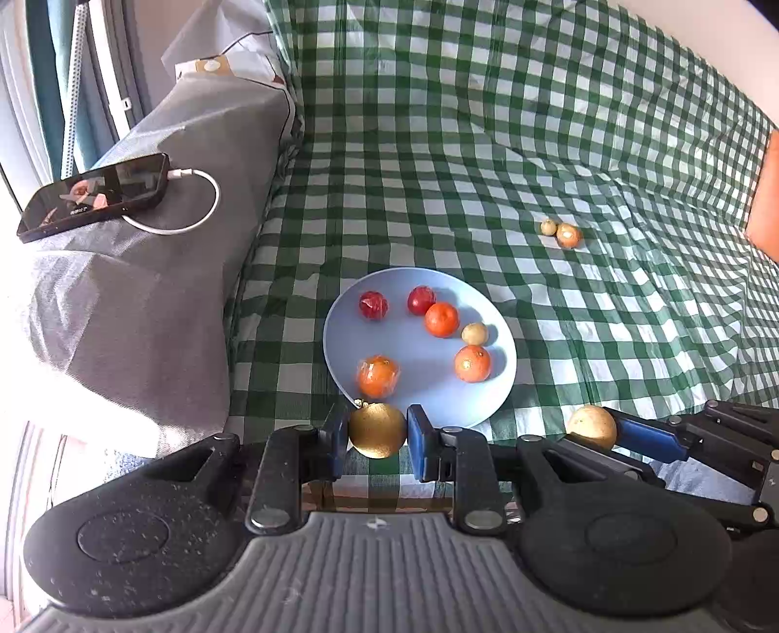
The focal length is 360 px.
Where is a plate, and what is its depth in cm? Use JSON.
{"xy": [428, 381], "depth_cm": 35.0}
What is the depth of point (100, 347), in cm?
18.7
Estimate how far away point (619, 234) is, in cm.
54.2
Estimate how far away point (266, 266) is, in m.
0.42
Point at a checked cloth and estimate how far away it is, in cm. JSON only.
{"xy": [458, 124], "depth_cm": 60.3}
